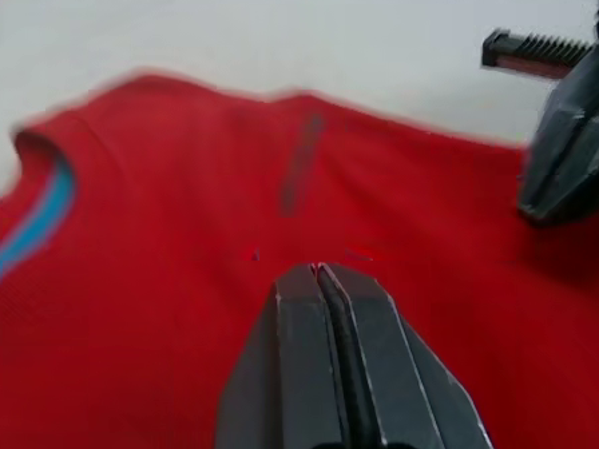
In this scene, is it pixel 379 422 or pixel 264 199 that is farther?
pixel 264 199

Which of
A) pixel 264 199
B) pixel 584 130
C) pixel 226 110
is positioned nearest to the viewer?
pixel 584 130

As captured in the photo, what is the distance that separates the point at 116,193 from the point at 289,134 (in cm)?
8.2

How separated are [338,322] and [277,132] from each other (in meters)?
0.178

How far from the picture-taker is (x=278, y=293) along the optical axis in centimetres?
7.8

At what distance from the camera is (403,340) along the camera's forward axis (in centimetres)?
7.0

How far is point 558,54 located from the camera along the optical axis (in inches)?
8.70

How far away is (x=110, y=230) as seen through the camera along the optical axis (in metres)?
0.182

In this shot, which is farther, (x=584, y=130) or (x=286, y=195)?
(x=286, y=195)

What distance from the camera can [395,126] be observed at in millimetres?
243

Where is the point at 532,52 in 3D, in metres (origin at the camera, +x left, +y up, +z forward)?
(-0.096, 0.071, 0.226)

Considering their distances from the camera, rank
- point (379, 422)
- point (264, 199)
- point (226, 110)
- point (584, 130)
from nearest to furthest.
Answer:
point (379, 422), point (584, 130), point (264, 199), point (226, 110)

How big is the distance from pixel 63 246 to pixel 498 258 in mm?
142

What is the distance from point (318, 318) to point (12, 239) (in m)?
0.147

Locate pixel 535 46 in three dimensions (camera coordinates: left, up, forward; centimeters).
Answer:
(-9.8, 7.4, 22.8)

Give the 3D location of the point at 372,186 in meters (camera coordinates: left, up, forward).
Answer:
(-0.027, 0.015, 0.205)

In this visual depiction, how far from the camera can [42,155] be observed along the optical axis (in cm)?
22.4

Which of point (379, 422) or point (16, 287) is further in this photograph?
point (16, 287)

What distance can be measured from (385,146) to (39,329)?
0.155m

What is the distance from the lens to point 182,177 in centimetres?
21.1

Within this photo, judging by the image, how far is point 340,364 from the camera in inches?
2.62

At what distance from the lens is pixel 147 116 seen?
260mm
